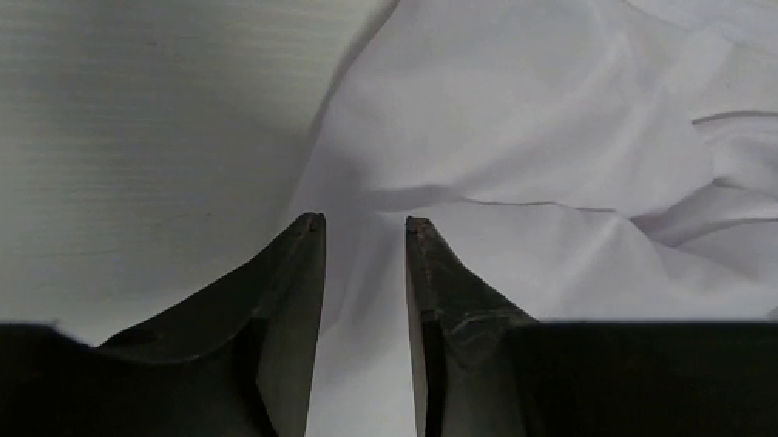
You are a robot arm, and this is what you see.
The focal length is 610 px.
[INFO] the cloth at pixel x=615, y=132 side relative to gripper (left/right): right
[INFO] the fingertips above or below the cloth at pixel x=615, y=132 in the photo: below
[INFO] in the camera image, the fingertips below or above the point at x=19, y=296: above
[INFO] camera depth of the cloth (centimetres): 20
